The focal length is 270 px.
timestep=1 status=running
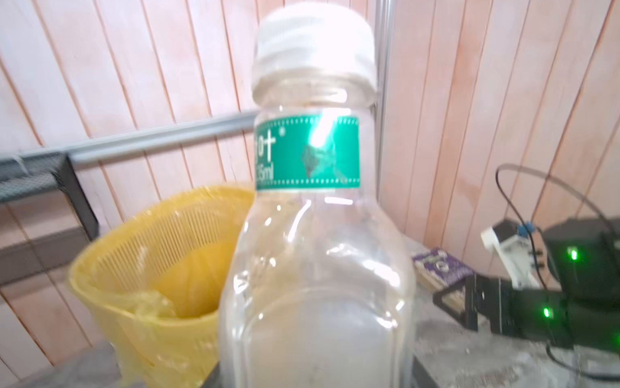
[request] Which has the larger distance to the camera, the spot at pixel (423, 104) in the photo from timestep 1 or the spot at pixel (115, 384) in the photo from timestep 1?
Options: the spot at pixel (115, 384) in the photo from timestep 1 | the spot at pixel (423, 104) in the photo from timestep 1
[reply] the spot at pixel (423, 104) in the photo from timestep 1
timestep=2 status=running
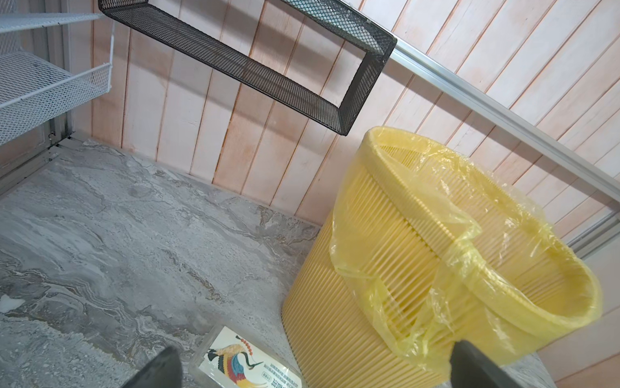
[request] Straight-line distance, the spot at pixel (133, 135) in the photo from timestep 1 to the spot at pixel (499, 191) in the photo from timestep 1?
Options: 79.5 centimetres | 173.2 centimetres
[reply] 79.5 centimetres
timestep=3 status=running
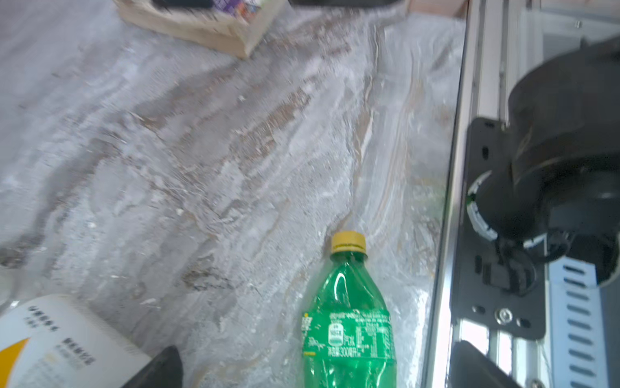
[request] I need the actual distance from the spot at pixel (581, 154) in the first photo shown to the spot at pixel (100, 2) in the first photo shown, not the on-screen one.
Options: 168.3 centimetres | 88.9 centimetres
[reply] 88.9 centimetres
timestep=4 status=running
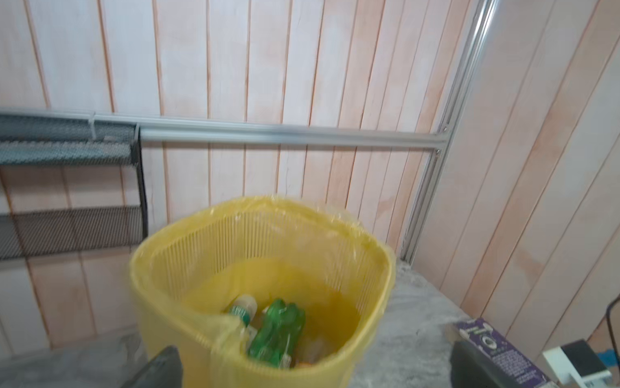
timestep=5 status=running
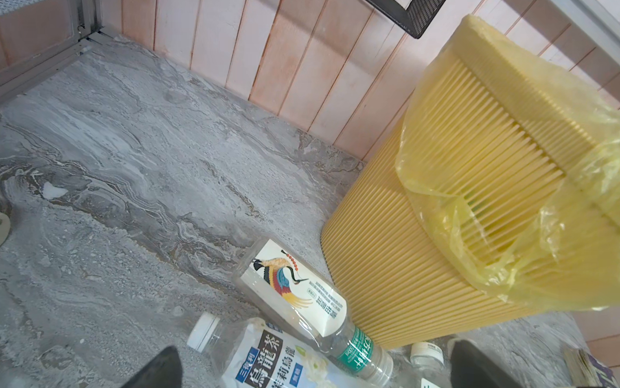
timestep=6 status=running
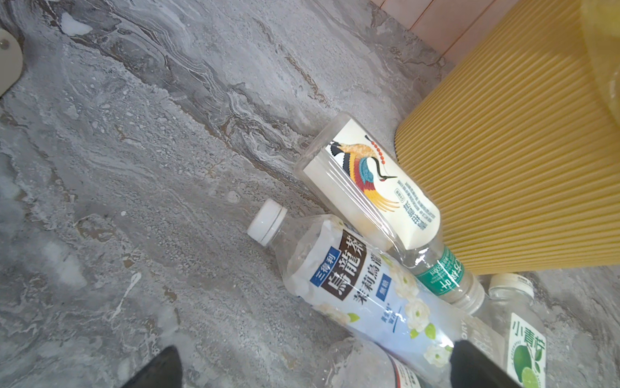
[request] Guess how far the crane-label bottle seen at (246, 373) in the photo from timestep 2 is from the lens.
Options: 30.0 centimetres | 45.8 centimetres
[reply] 30.0 centimetres
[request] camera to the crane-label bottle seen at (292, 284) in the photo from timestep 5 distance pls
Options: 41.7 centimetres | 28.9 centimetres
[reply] 28.9 centimetres
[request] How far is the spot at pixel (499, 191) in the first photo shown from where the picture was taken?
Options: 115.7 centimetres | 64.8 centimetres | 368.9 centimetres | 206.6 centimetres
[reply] 64.8 centimetres
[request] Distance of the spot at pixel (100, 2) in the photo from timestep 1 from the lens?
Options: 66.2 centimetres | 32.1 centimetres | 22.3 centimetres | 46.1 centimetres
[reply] 46.1 centimetres
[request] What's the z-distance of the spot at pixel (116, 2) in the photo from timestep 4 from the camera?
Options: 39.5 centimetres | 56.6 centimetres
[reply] 39.5 centimetres
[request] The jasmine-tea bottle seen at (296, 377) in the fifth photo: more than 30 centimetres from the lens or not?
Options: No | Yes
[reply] No
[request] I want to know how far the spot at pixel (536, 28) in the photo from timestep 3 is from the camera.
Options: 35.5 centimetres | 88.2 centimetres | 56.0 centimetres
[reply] 35.5 centimetres
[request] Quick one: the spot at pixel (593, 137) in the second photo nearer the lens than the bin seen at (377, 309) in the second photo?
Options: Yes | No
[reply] No
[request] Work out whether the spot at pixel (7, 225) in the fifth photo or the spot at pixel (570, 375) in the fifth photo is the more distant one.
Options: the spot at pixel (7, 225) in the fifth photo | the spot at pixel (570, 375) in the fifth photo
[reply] the spot at pixel (570, 375) in the fifth photo
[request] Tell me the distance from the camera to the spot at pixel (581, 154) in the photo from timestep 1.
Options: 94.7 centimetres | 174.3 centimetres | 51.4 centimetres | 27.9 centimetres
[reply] 51.4 centimetres
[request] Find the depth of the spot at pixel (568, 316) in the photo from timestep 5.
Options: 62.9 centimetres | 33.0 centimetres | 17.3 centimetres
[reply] 62.9 centimetres
